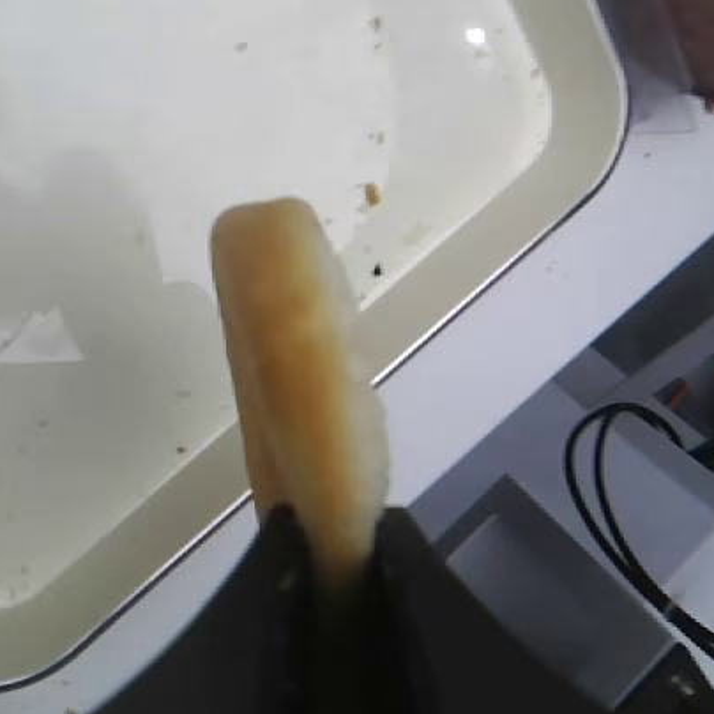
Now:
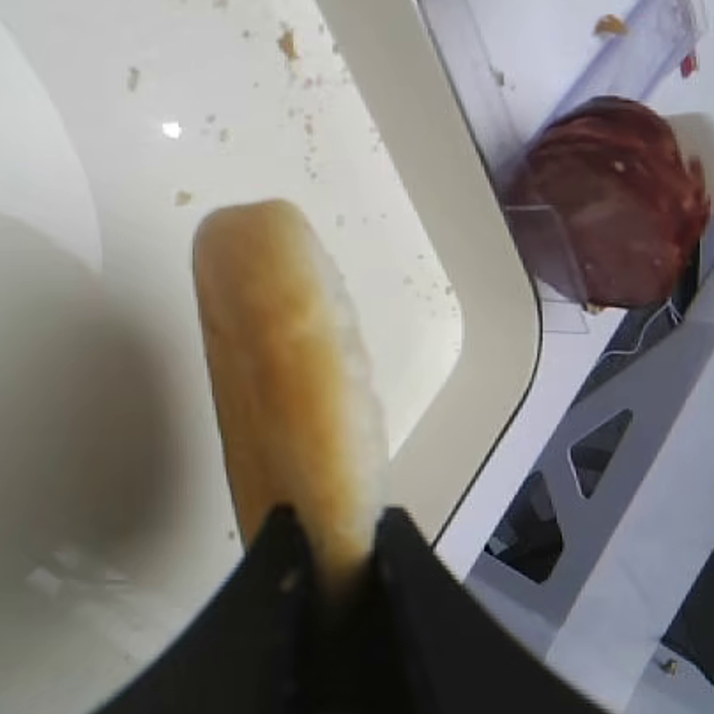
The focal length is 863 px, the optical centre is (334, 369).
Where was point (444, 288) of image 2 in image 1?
[528, 70]
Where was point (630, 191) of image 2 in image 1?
out of view
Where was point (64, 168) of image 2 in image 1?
out of view
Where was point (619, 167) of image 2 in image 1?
out of view
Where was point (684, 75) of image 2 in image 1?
out of view
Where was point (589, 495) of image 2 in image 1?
out of view
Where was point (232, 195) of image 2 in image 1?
out of view
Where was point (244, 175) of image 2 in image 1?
out of view
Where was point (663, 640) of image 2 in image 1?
out of view
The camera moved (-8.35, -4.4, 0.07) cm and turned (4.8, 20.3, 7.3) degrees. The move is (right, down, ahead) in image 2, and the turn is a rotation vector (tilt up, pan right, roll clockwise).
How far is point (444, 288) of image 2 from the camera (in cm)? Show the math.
Match in image 1: (528, 70)
Lens distortion: small
Corrected for the turn = (528, 70) rotated by (-4.8, -20.3, -7.3) degrees = (184, 149)
Shift in x = 184 - 444 = -260 px
Pixels from centre = 184 - 334 = -150 px
Depth = (focal length × move right - pixels from centre × move ahead) / shift = (863 × (-8.35) - (-150) × 0.07) / (-260) = (-7206.05 - (-10.5)) / (-260) = -7195.55 / (-260) = 27.7 cm
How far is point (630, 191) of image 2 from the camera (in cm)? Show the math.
Match in image 1: out of view, so can't triangulate
Estimated depth ≈ 24.8 cm
